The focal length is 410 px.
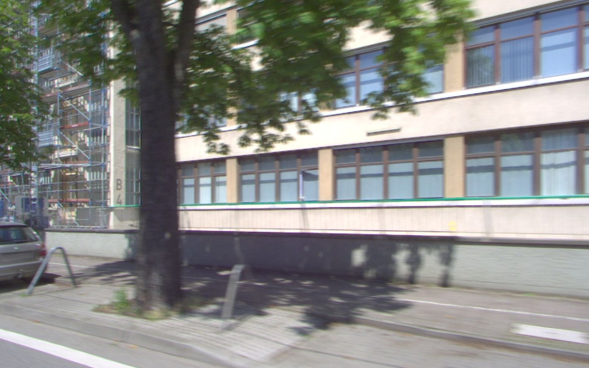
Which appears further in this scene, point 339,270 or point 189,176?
point 189,176

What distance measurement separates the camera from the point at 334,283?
8383 millimetres

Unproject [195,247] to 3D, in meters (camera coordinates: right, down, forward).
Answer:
(-2.78, 1.72, 11.40)

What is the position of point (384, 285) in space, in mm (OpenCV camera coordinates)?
(1808, 1971, 8153)

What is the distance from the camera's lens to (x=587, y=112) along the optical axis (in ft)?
47.0

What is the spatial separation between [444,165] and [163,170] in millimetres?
13498

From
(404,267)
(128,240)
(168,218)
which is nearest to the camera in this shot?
(168,218)

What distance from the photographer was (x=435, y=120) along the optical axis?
55.7 ft

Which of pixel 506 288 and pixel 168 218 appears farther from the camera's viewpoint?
pixel 506 288

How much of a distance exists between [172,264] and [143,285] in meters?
0.51

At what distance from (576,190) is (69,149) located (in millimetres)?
26942

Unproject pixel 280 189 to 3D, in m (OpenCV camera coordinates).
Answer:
(-0.76, 0.30, 21.53)

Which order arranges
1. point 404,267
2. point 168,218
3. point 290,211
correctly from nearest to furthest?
point 168,218 < point 404,267 < point 290,211

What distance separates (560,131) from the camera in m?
15.2

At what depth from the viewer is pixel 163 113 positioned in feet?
20.8

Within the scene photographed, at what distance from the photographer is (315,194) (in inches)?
803

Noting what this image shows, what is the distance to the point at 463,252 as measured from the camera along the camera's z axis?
7.73m

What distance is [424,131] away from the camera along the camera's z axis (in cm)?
1722

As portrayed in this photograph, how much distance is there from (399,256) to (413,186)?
9797mm

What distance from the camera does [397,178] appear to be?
1824 cm

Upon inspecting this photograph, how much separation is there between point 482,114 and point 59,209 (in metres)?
22.4

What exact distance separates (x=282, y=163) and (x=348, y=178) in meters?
3.84

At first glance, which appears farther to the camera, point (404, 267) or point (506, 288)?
point (404, 267)
